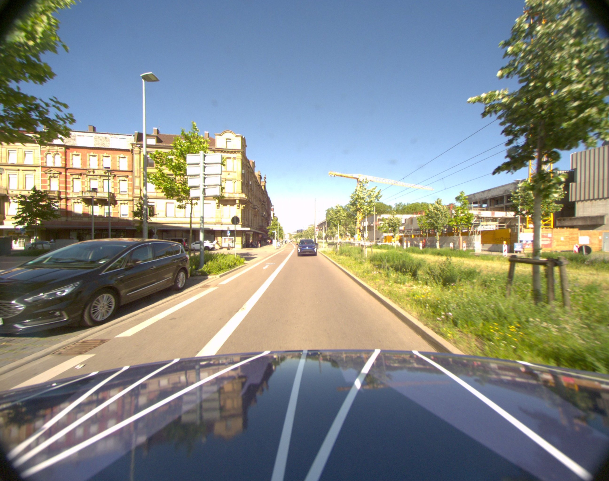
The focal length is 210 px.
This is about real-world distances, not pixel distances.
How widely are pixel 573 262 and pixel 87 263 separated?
2180cm

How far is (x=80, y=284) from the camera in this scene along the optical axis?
3868 millimetres

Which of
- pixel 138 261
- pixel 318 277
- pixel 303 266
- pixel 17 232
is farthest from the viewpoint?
pixel 17 232

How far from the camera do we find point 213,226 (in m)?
35.0

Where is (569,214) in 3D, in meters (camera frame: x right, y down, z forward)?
(54.72, -5.96, 44.28)

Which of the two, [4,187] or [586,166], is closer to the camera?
[4,187]

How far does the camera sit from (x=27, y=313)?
129 inches

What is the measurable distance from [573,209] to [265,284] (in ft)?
197

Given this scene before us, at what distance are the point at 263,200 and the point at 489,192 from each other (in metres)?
64.9

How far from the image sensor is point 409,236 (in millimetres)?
45984

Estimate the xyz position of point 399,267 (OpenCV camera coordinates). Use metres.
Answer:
(4.54, 1.18, 10.32)

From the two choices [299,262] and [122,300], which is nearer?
[122,300]

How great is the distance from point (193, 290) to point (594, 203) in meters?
62.4

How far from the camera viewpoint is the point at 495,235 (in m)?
29.3

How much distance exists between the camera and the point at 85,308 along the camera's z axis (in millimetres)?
3819

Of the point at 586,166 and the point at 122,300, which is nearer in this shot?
the point at 122,300

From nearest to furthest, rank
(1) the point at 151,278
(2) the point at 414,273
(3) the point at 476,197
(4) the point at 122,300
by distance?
(4) the point at 122,300, (1) the point at 151,278, (2) the point at 414,273, (3) the point at 476,197

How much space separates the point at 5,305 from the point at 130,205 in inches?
1503

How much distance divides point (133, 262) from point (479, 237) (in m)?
40.2

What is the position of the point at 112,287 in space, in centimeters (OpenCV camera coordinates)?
(-393, 90, 436)

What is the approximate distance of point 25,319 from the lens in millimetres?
3200

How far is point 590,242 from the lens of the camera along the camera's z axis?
25.1m

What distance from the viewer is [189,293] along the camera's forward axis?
7168 millimetres
